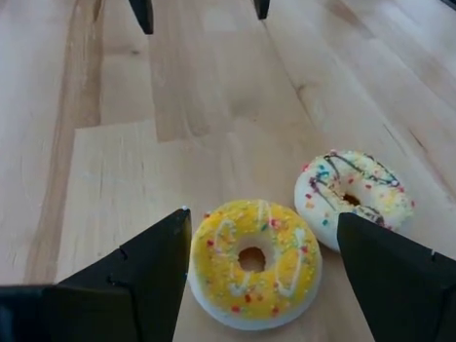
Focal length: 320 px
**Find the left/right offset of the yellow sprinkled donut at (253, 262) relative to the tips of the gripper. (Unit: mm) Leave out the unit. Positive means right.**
-5

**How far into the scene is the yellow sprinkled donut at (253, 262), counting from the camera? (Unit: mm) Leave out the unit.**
117

